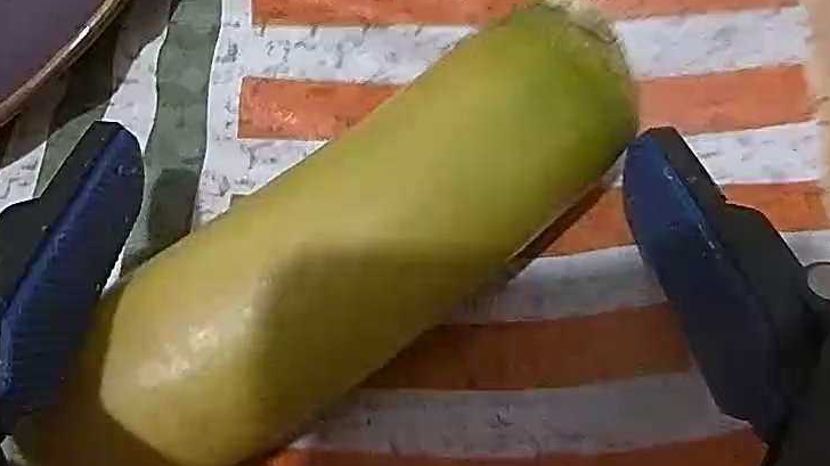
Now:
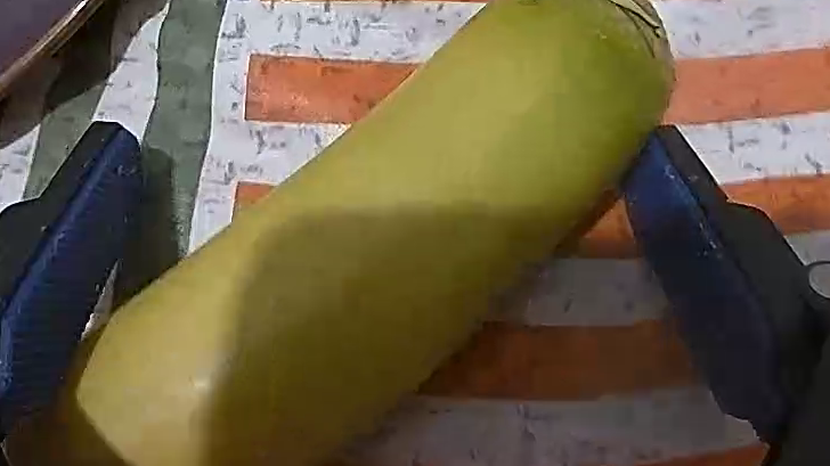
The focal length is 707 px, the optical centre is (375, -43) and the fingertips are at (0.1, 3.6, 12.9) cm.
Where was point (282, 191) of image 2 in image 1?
[272, 199]
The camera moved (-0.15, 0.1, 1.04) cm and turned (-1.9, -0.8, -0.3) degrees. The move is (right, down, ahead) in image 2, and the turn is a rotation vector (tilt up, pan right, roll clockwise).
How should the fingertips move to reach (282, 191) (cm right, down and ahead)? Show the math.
Match in image 1: (272, 199)
Lens distortion: too large to triangulate
Depth: about 9.0 cm
Right of the camera = (x - centre x) * depth / focal length = (282 - 375) * 9.0 / 707 = -1.2 cm
Down from the camera = (y - centre y) * depth / focal length = (191 - (-43)) * 9.0 / 707 = 3.0 cm
Offset = (right, down, depth) - fingertips = (-1.2, 3.0, 9.0) - (0.1, 3.6, 12.9) = (-1.3, -0.6, -3.9) cm
Would the fingertips close on that exact spot? maybe
